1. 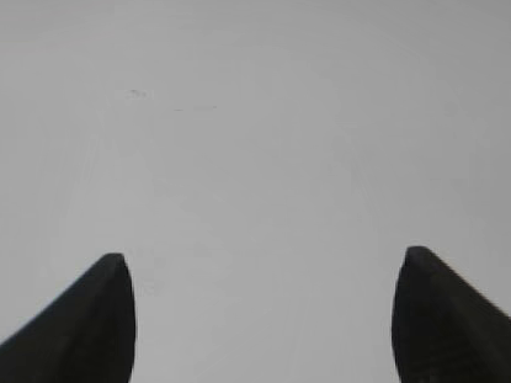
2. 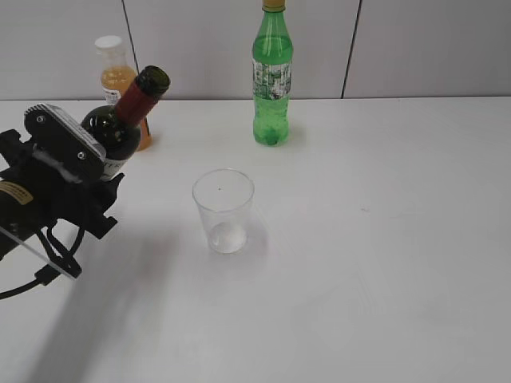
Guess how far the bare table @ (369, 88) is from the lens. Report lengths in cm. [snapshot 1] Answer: 48.1 cm
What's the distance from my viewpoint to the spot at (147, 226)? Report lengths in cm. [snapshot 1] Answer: 39.9 cm
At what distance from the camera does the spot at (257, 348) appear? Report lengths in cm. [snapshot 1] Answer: 35.0 cm
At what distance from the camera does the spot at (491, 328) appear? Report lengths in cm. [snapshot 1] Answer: 8.8 cm
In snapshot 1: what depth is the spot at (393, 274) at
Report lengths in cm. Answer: 38.0 cm
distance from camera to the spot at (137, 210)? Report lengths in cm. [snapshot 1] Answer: 40.6 cm
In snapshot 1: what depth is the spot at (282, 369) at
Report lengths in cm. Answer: 34.3 cm
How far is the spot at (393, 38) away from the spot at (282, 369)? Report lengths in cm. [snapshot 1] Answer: 31.1 cm
